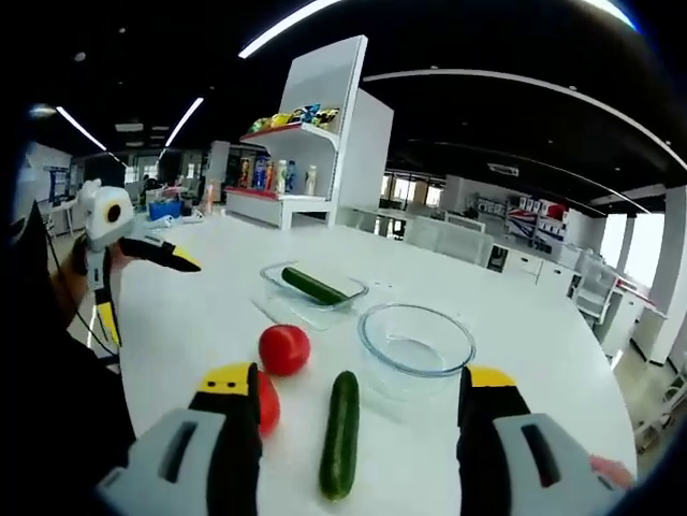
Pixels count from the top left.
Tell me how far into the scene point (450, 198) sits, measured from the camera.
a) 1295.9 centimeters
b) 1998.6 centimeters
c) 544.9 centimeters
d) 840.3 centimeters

c

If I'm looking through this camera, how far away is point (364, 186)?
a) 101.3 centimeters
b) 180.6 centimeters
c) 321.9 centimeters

c

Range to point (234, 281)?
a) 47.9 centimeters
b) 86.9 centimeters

a

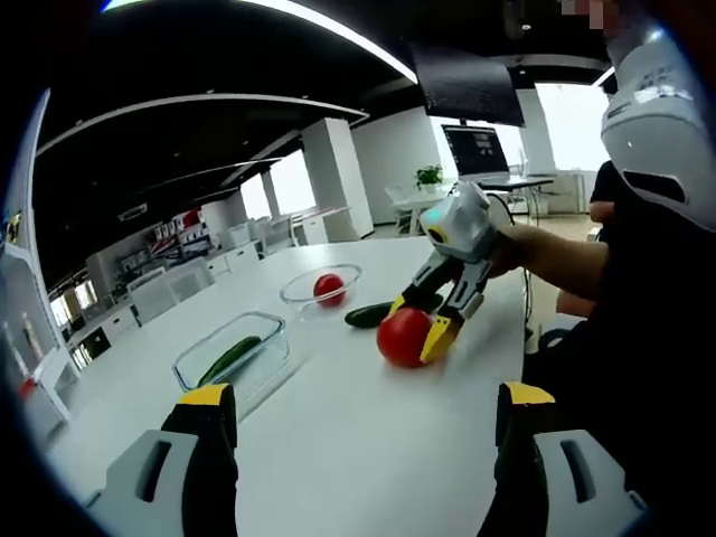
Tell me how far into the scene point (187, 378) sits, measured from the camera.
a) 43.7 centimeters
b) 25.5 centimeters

b

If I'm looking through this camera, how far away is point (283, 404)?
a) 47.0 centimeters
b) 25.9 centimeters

b

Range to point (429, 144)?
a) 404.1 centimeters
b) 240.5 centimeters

a

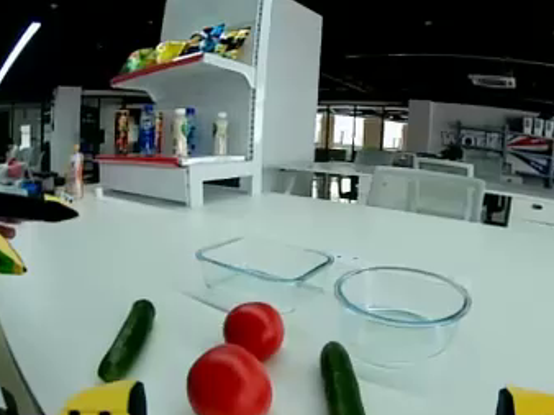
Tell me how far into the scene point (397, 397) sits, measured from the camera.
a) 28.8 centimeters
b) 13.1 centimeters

a

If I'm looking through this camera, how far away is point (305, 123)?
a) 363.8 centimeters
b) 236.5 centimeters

a

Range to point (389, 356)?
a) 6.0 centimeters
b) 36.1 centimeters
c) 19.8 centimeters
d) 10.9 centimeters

b

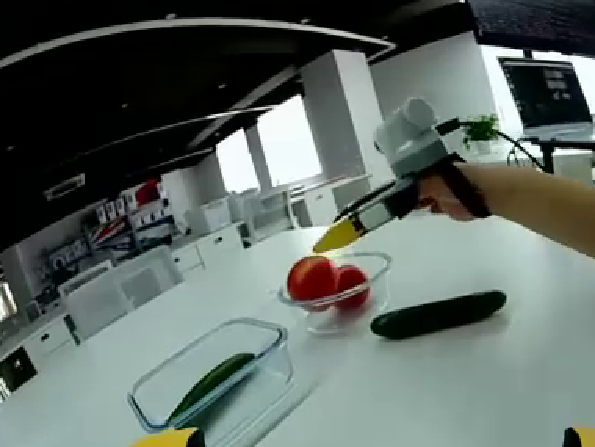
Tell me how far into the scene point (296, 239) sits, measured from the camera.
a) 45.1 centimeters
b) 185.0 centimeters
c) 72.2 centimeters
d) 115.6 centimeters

d

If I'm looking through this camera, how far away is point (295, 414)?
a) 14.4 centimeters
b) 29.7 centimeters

b

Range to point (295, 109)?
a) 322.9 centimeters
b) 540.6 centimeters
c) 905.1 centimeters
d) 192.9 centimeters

b

